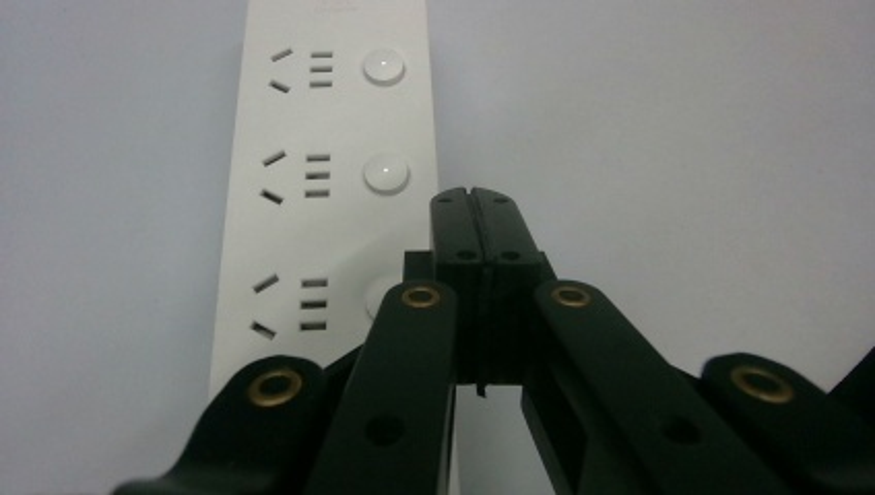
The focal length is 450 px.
- Confirm or deny: the round button at column 384, row 62 is wider than 2.9 centimetres. Answer in JSON.
- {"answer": false}
- Give an estimate of the distance between the round button at column 384, row 62 and the power strip at column 333, row 186. (Unit: cm) Round it. Answer in JSON.
- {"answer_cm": 5}
